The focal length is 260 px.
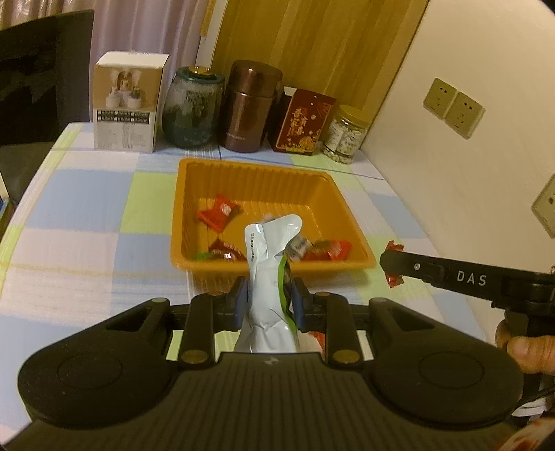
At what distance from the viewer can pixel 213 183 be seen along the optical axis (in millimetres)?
422

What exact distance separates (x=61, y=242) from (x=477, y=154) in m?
0.78

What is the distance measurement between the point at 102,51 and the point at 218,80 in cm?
108.7

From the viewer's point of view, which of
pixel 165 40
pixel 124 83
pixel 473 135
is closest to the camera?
pixel 124 83

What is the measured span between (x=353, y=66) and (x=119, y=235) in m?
0.66

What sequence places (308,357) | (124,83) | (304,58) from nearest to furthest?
(308,357) → (124,83) → (304,58)

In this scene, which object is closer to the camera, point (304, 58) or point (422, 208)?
point (304, 58)

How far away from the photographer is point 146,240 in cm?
33.5

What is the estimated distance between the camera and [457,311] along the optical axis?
40.1cm

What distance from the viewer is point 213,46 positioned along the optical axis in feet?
1.55

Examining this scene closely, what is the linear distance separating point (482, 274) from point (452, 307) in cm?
41.4

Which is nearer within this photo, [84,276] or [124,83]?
[84,276]

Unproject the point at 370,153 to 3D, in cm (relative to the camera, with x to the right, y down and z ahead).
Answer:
(31.2, -20.5, 75.2)

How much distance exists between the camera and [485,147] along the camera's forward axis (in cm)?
39.6

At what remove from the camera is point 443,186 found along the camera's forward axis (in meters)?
0.51

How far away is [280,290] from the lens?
13.8 centimetres

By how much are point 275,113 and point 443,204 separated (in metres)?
0.46

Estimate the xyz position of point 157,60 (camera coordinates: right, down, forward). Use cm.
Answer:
(-20.7, -28.9, 37.5)

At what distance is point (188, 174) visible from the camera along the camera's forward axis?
38.7 centimetres

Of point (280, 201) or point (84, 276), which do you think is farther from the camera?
point (280, 201)

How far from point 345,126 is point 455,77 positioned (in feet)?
1.07

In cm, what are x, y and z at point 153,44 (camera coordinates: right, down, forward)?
(-59.7, -89.3, 99.9)

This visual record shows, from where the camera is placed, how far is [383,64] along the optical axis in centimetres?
57.8
